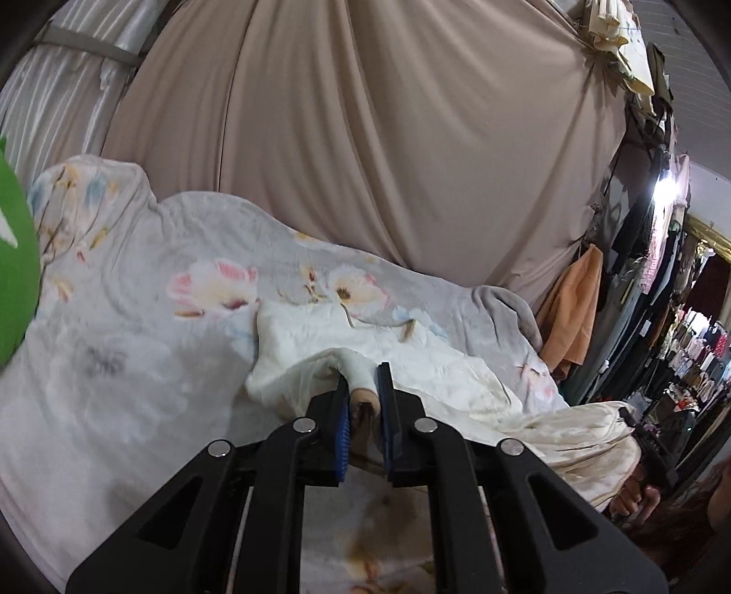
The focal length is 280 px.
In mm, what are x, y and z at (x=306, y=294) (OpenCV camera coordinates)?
(-128, -11, 611)

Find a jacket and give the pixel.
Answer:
(438,365)

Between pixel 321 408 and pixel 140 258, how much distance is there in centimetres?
55.6

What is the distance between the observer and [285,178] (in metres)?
0.667

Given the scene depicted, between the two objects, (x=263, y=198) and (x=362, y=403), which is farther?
(x=263, y=198)

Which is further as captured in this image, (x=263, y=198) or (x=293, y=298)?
(x=263, y=198)

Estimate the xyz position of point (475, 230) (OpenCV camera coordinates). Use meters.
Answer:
(0.358, -0.220, 0.848)

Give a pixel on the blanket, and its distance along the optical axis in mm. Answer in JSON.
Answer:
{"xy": [136, 365], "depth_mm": 276}

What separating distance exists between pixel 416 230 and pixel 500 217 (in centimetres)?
29.6

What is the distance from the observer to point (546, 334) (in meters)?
0.960

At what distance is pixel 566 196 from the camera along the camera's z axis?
79.4cm

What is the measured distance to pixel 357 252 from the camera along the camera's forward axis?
2.698 feet

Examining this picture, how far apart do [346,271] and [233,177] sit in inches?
15.74

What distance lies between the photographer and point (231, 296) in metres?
0.494

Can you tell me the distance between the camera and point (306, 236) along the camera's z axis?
2.532ft

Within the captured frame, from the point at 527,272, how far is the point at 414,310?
527 millimetres

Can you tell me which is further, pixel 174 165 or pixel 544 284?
pixel 544 284

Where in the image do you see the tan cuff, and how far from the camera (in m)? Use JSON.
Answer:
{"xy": [364, 396], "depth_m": 0.099}

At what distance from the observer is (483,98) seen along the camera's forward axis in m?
0.560

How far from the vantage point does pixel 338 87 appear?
0.526m
